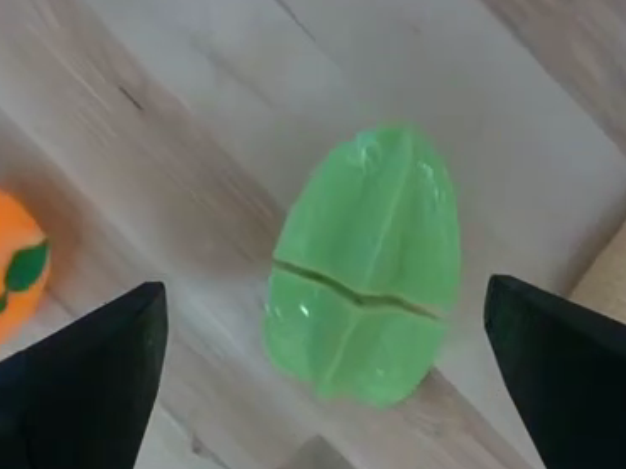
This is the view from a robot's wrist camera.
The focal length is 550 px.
I'm about to grab the light green ridged toy fruit @ (363, 284). How wide is it (meters)? Round it. Just the number.
0.05

How big is the light green ridged toy fruit @ (363, 284) along its longest side (meters)? Round it. Just the number.
0.07

Say the depth of the light green ridged toy fruit @ (363, 284). In meters, please. Round it. Just the number.
0.14

